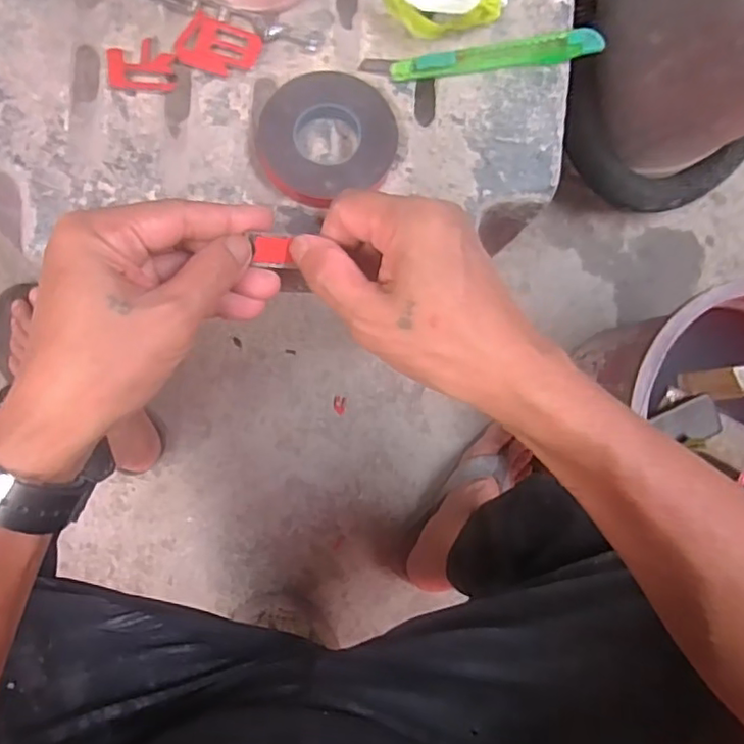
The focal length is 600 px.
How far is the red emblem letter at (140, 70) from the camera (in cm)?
35.3
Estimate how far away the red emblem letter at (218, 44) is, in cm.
36.4
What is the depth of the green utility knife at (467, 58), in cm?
36.6
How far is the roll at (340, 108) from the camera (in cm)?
35.2
